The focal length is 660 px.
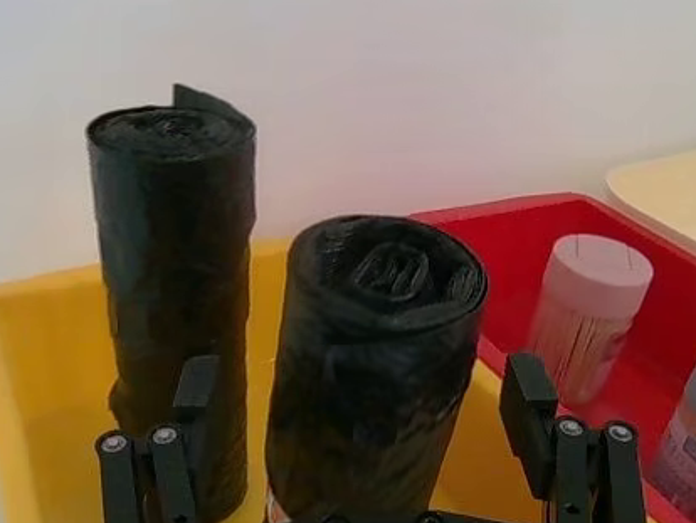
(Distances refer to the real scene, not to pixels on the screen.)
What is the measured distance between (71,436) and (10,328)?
0.059 meters

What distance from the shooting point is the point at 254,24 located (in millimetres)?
362

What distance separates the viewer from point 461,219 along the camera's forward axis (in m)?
0.430

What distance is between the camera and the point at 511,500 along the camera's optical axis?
0.275m

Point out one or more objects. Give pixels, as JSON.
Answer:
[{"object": "yellow bin", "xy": [12, 416]}]

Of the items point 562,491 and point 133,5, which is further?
point 133,5

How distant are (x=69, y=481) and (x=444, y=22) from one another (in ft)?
1.074

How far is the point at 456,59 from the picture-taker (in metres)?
0.429

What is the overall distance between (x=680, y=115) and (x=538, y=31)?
200mm

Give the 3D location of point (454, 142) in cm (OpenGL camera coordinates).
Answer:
(7.3, 8.1, -46.1)

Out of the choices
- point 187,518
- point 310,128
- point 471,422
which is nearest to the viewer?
point 187,518

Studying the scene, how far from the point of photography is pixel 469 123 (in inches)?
18.12

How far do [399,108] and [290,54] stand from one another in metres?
0.083

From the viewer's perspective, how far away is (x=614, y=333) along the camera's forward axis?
36.0 cm

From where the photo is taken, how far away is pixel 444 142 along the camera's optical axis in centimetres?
45.7

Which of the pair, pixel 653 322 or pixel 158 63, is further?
pixel 653 322

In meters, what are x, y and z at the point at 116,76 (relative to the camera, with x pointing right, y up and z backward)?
(-0.118, 0.094, -0.345)

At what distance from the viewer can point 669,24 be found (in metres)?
0.510
